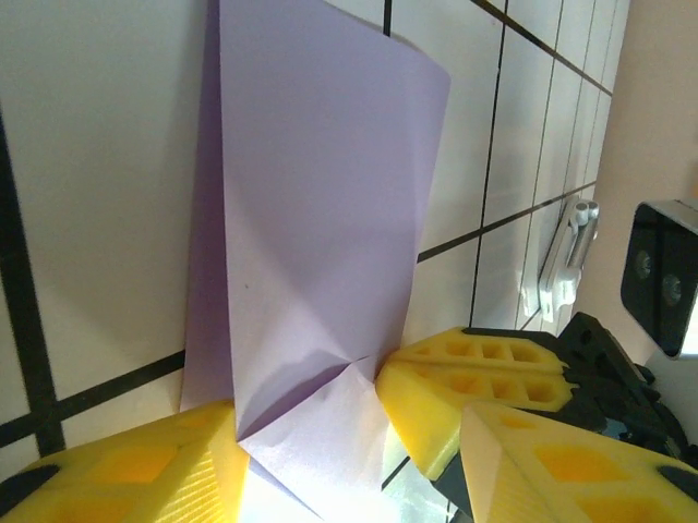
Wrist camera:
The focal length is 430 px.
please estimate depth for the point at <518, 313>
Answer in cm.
33.0

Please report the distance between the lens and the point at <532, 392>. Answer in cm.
14.8

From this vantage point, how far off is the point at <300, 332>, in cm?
12.1

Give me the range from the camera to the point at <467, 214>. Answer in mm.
206

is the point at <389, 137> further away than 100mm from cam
yes

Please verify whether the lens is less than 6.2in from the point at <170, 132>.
yes

